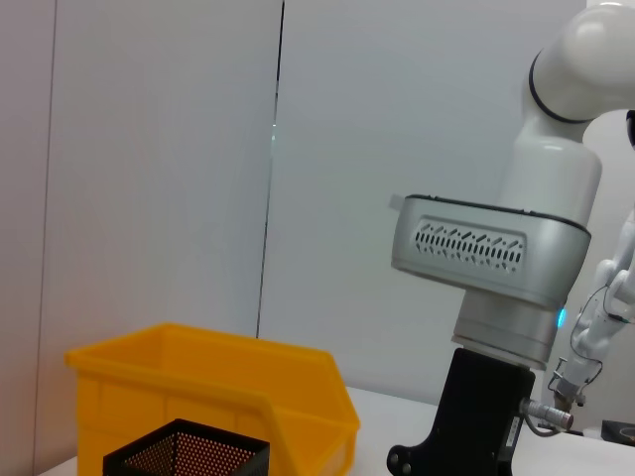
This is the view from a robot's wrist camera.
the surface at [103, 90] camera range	0.57 m
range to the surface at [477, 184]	0.78 m
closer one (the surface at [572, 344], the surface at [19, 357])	the surface at [19, 357]
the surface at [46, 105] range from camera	0.51 m
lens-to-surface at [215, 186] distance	0.76 m
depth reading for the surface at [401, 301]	0.82 m
